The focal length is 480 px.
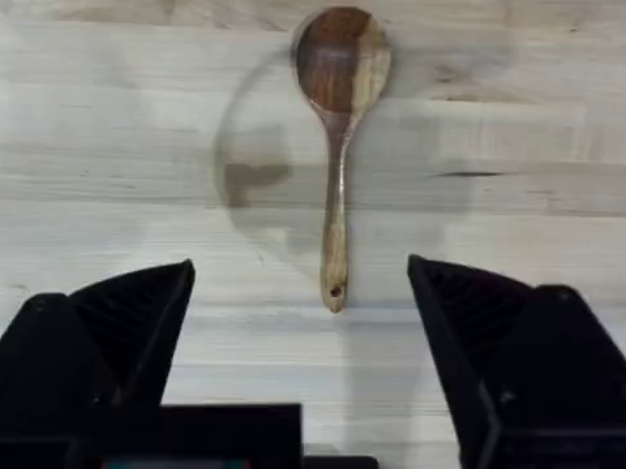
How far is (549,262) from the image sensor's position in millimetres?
427

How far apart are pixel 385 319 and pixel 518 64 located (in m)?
0.237

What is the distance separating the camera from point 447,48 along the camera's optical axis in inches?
14.61

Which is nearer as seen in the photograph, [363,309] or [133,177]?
[133,177]

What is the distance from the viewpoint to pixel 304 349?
0.433m

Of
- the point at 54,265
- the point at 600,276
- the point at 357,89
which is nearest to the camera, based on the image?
the point at 357,89

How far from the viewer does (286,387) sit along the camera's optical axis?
44.2 centimetres

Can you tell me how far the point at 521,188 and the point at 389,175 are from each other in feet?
0.369

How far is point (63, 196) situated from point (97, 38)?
0.126 meters

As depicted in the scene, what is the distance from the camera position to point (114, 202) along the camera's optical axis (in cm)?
38.2

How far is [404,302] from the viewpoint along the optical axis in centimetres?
42.7

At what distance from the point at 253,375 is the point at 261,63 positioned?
0.892 feet

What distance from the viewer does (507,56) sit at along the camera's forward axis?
37.6cm

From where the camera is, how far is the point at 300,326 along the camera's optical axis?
1.398 ft

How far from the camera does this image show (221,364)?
1.412 ft

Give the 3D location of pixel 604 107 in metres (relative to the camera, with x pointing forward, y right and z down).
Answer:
(0.394, 0.235, -0.103)

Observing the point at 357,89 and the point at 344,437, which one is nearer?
the point at 357,89

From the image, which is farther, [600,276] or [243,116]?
[600,276]

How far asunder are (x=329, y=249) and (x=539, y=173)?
18.5cm

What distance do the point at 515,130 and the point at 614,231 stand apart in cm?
13.1

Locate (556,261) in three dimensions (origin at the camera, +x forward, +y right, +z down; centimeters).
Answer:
(42.8, 21.3, 2.3)

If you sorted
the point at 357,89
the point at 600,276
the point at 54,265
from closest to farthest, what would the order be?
the point at 357,89
the point at 54,265
the point at 600,276

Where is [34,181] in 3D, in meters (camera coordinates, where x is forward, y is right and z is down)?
(0.372, -0.223, -0.042)
